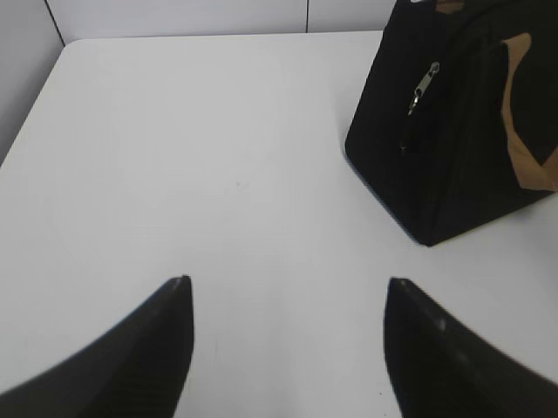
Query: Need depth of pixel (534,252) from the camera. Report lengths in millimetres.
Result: 410 millimeters
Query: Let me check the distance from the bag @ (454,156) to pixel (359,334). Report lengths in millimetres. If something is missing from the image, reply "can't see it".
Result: 162 millimeters
